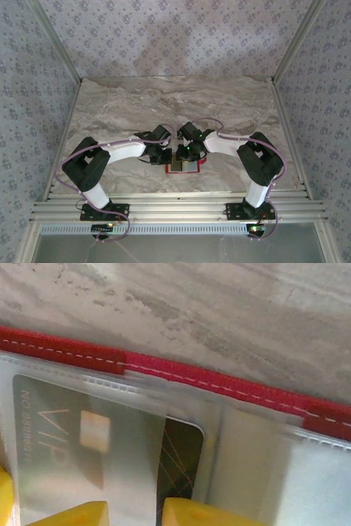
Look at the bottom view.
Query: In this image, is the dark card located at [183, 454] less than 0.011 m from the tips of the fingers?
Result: No.
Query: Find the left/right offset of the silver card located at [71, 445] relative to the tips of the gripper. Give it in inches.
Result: left by 0.7
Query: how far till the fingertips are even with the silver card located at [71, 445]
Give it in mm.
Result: 13
